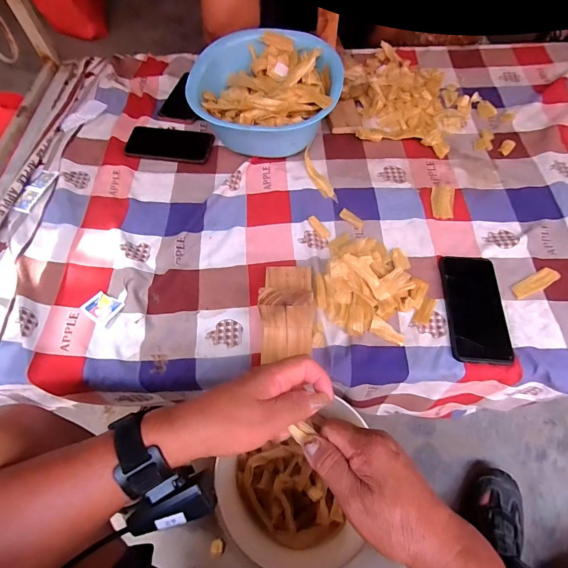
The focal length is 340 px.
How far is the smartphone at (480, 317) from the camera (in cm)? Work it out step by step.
Edges: (467, 257), (484, 364)
True size across the view ~ 15.9 cm
Size in pixels = sqrt((484 - 467)**2 + (364 - 257)**2) = 108 px
Distance = focal length * true size / size in pixels = 340 * 15.9 / 108 = 50.1 cm
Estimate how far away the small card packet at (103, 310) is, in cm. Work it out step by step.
Edges: (94, 322), (125, 291)
True size across the view ~ 6.7 cm
Size in pixels = sqrt((125 - 94)**2 + (322 - 291)**2) = 44 px
Distance = focal length * true size / size in pixels = 340 * 6.7 / 44 = 51.8 cm
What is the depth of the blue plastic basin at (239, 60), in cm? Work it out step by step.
Edges: (184, 91), (341, 91)
True size across the view ~ 30.2 cm
Size in pixels = 341 - 184 = 157 px
Distance = focal length * true size / size in pixels = 340 * 30.2 / 157 = 65.4 cm
